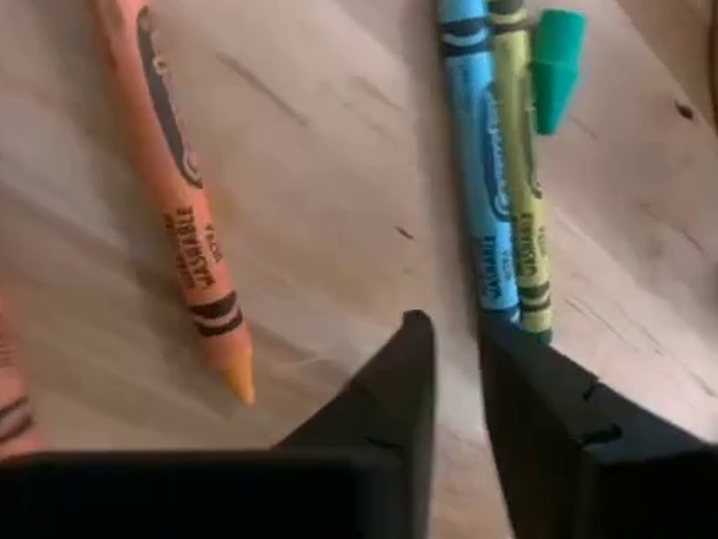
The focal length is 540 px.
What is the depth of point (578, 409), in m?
0.067
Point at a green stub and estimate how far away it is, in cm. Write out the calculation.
Pixel: (561, 25)
Endpoints: (543, 134), (563, 10)
Size in pixels = √((563 − 543)² + (134 − 10)²) = 126 px
Physical size ≈ 2.5 cm
Depth = focal length × physical size / size in pixels = 540 × 2.5 / 126 = 10.7 cm
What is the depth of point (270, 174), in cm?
10.2
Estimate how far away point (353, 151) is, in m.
0.107
